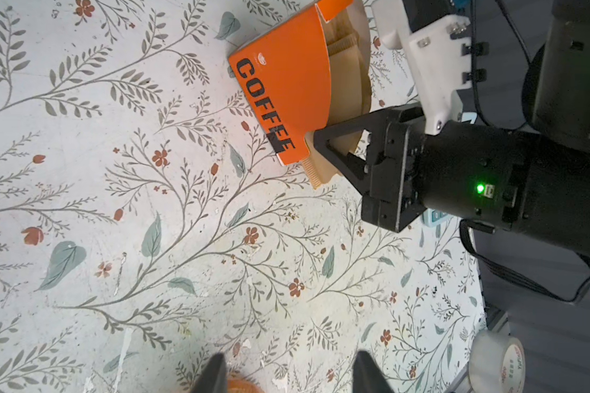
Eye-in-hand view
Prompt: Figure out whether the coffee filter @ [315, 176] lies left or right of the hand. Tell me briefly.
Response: Hmm, right.

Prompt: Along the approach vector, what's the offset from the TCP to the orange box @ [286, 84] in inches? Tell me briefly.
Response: 9.1 inches ahead.

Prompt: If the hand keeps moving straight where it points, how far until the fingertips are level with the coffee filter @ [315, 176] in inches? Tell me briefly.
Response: 9.7 inches.

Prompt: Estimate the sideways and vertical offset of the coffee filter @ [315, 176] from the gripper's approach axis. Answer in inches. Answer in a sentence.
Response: Move 1.2 inches right and 2.9 inches down.

